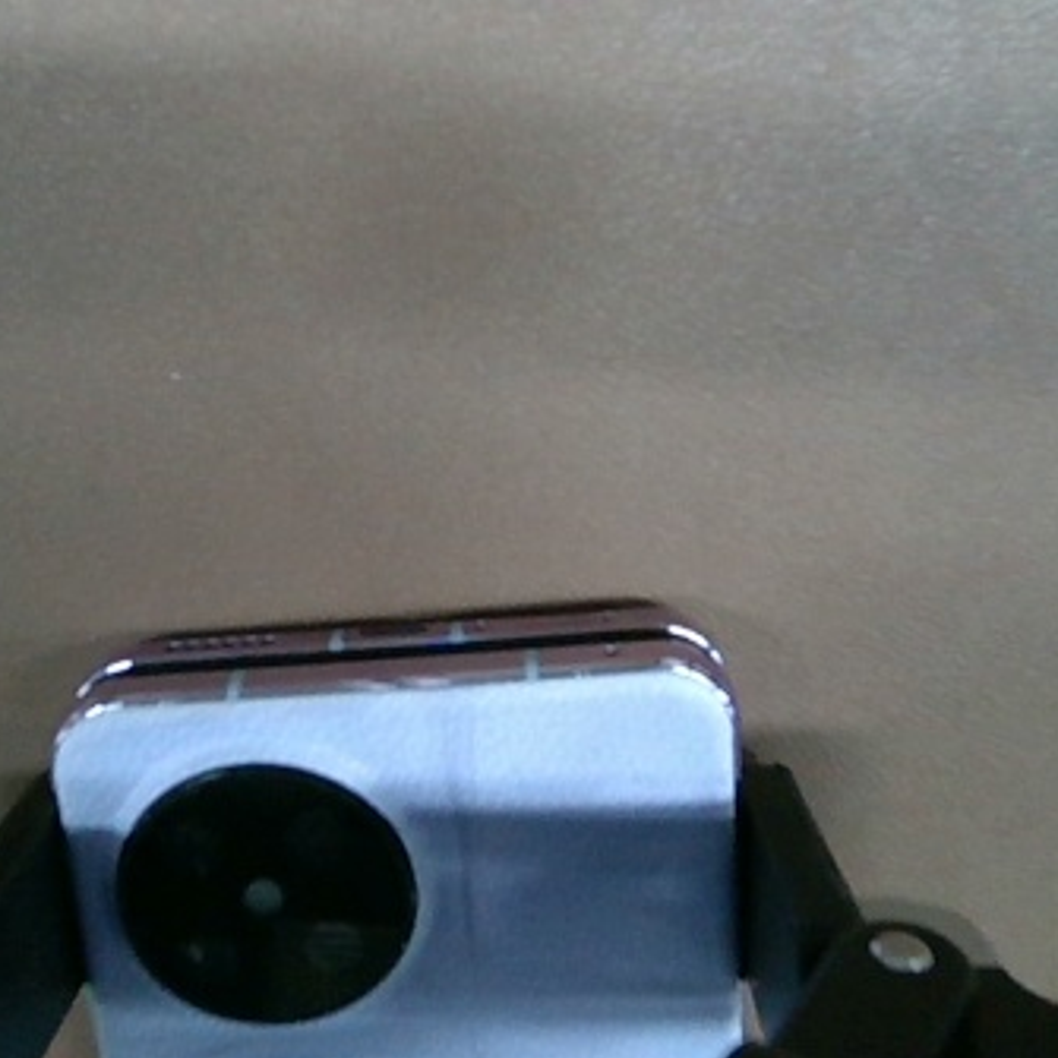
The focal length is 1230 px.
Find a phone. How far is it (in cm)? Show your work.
Position in the image: (421, 873)
Opposite edges: (75, 862), (735, 854)
Size in pixels = sqrt((735 - 75)**2 + (862 - 854)**2) = 660 px
Real size ~ 7.0 cm
Depth = focal length * real size / size in pixels = 1230 * 7.0 / 660 = 13.0 cm
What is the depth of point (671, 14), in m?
0.13
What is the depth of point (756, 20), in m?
0.13
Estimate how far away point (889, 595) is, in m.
0.14
